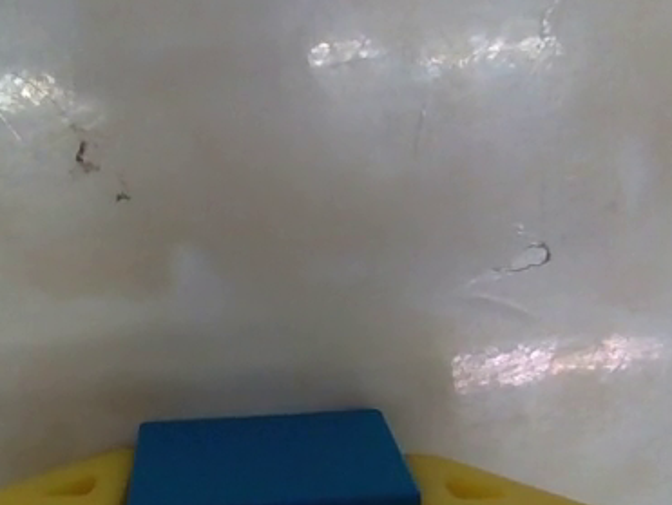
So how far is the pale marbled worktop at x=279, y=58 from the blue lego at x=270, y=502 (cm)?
I'd say 5 centimeters.
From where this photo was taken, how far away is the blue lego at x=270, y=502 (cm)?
7 centimeters, roughly.
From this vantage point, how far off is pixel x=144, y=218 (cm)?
Roughly 8 centimeters from the viewpoint.
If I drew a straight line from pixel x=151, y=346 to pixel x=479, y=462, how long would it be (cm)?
roughly 5 centimeters
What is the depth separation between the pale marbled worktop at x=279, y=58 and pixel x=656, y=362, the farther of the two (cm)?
That's about 2 centimeters.
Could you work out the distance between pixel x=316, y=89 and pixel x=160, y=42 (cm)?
Somewhere around 2 centimeters.
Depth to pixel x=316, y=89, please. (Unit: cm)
Pixel x=316, y=89 sits about 8 centimeters away.
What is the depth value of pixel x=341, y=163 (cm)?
It's 9 centimeters away.
